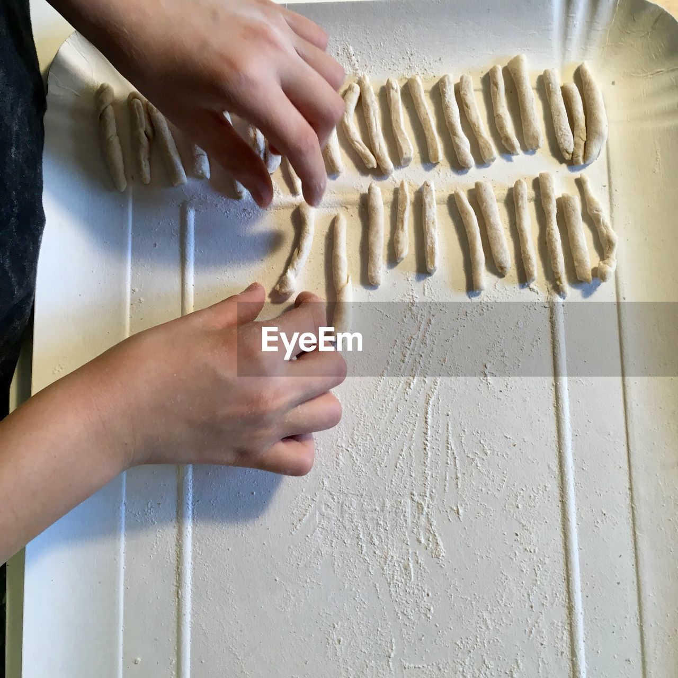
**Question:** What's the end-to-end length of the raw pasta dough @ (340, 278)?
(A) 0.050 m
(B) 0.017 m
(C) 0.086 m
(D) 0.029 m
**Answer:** A

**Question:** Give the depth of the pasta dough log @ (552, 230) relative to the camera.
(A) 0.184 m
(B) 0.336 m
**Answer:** B

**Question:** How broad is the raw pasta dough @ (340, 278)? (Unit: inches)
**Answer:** 0.3 in.

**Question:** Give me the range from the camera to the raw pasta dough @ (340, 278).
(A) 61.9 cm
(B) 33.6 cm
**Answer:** B

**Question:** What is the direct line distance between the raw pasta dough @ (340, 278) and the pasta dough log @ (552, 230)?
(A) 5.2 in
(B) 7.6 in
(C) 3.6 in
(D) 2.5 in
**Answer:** C

